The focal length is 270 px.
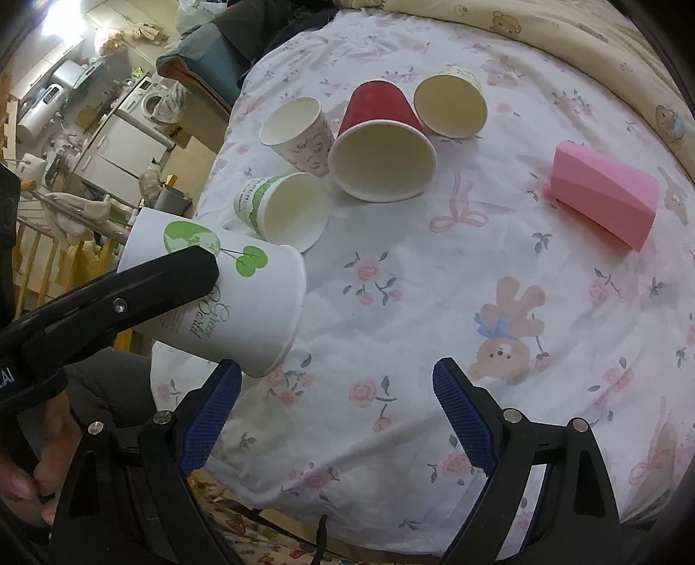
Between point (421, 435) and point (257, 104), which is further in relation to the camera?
point (257, 104)

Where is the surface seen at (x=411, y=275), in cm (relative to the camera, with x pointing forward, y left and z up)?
(20.3, -5.8, 1.1)

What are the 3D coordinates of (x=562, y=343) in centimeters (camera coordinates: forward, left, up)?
(13.1, -15.5, -3.7)

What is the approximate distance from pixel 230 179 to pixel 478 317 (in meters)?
0.34

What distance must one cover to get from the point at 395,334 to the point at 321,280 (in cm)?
8.2

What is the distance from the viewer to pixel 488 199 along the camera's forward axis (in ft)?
0.62

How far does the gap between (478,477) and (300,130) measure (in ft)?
1.02

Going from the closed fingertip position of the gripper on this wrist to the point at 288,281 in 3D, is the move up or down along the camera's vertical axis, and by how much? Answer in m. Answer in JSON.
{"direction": "up", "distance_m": 0.040}

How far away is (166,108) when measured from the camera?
0.58 meters

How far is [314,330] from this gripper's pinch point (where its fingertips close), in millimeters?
95

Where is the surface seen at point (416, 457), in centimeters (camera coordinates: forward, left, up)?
(14.7, -5.3, -11.2)

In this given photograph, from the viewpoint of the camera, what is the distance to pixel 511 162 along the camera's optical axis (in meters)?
0.19

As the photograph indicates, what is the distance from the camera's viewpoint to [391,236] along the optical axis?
8.72 inches

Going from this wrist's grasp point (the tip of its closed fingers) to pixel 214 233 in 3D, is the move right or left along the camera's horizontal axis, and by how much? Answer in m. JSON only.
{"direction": "left", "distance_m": 0.051}

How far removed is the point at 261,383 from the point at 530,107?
40.6cm

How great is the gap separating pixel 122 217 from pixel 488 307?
8.568 feet

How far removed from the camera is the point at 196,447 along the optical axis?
67 millimetres

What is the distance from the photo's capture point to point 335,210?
0.25 metres

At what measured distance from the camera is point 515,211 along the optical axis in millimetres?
176

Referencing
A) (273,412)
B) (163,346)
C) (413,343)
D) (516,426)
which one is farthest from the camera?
(163,346)

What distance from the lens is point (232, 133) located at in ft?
1.24

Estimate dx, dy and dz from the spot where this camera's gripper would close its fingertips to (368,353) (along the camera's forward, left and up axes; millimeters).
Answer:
(68, -23, -12)

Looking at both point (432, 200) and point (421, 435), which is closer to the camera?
point (421, 435)

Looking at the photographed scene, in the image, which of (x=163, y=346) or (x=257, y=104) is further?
(x=257, y=104)

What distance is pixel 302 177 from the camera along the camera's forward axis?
0.21m

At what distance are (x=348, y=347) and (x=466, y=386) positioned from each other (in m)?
0.12

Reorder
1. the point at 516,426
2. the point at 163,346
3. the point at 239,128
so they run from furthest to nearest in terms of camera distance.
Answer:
the point at 239,128 → the point at 163,346 → the point at 516,426
